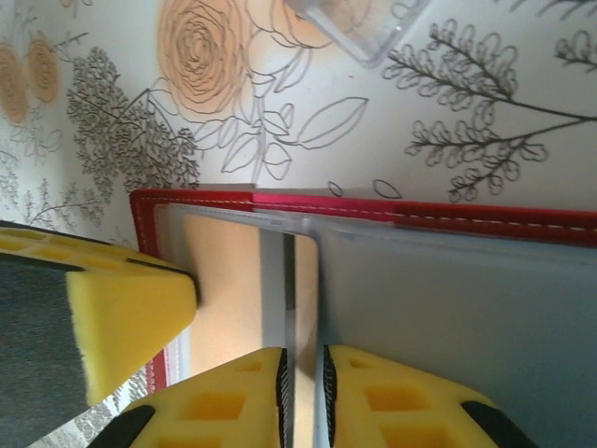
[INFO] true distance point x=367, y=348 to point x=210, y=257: 6 centimeters
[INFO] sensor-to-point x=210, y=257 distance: 12 centimeters
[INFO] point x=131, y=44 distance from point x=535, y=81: 12 centimeters
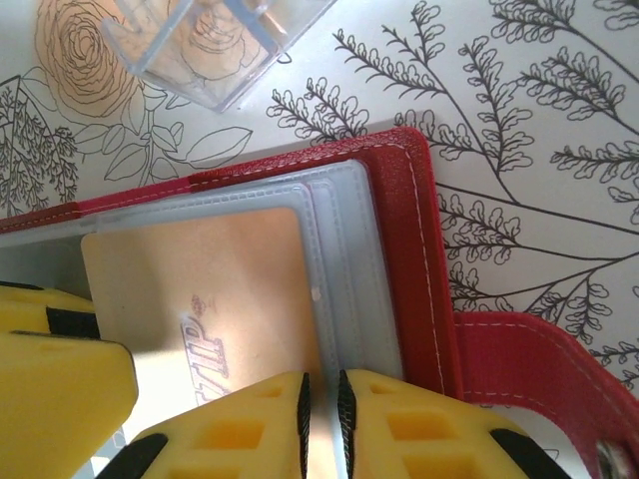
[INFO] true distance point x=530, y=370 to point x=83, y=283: 12 centimeters
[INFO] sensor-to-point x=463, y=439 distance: 6 centimeters
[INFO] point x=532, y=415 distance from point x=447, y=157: 6 centimeters
